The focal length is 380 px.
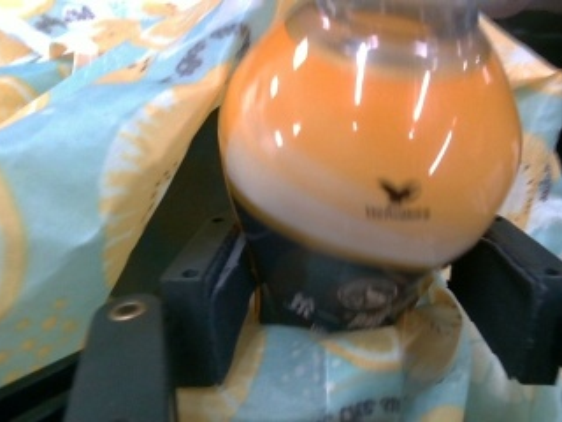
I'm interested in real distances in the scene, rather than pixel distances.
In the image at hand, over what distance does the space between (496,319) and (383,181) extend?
4.2cm

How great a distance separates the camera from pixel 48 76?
13.3 centimetres

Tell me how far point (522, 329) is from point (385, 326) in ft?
0.094

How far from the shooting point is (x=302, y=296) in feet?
0.264

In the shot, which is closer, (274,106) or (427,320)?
(274,106)

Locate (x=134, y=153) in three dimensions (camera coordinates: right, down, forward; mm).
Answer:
(-34, -13, 92)

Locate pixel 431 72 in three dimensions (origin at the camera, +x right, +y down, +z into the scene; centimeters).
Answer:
(2.4, -2.2, 5.8)

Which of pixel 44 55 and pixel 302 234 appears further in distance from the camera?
pixel 44 55

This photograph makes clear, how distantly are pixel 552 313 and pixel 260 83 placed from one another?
6.6 centimetres

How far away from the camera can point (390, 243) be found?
65 millimetres

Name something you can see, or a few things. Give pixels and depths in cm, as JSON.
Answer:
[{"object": "bottle", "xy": [369, 139], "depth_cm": 6.0}, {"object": "label", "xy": [339, 291], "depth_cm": 7.5}]

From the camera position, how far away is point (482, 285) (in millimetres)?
79

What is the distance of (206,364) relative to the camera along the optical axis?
0.245ft

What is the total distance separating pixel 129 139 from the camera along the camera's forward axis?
0.092 metres

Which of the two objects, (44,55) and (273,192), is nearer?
(273,192)

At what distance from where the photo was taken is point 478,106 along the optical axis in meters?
0.060

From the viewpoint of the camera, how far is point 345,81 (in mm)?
60
